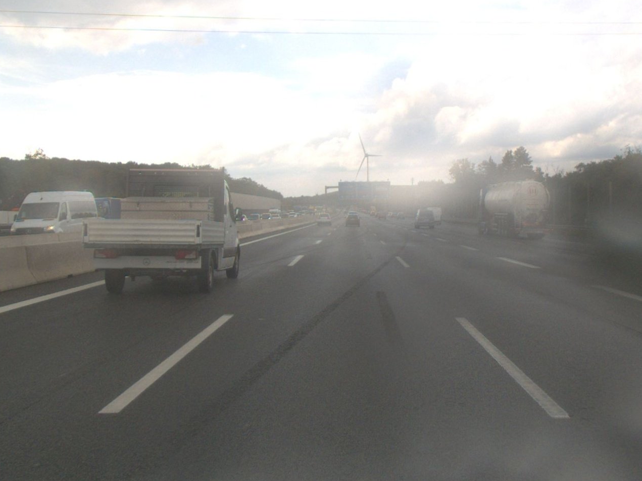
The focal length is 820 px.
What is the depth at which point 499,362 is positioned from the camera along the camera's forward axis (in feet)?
27.7

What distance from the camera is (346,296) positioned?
15277 millimetres

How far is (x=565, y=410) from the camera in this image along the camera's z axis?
253 inches

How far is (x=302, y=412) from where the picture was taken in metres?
6.41

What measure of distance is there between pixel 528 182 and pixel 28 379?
47343 mm

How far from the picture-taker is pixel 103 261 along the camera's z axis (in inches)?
529

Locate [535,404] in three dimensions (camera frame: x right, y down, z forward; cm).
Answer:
(177, 130, 670)

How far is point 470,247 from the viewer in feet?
126

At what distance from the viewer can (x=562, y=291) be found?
16.5 meters

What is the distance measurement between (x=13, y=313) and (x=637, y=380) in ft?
30.3

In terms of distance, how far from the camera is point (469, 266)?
79.6ft

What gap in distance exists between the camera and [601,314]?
12508mm

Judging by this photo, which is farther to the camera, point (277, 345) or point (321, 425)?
point (277, 345)

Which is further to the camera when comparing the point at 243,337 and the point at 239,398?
the point at 243,337

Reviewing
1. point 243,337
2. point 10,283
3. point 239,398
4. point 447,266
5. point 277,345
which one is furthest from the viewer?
point 447,266

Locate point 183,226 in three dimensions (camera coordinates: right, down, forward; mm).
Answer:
(-2132, -208, 12851)

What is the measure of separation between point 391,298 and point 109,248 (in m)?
5.11

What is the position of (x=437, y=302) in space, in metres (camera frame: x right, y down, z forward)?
(2.05, 1.04, 14.33)

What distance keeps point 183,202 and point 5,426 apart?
8949mm

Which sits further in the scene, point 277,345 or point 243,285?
point 243,285

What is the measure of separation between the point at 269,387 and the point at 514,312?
6502 millimetres

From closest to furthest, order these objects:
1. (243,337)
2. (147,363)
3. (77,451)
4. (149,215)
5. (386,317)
(77,451)
(147,363)
(243,337)
(386,317)
(149,215)

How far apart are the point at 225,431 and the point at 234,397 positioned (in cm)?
105
